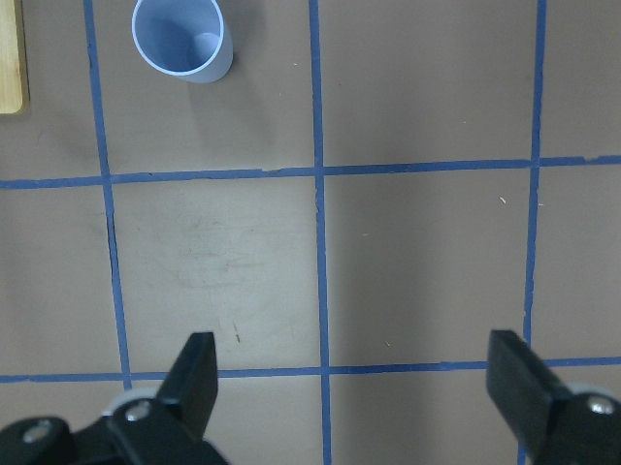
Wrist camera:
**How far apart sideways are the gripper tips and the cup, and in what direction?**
For the cup: 164 mm to the left.

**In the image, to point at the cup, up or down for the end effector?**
Move up in the image.

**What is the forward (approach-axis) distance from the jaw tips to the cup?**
358 mm or so.

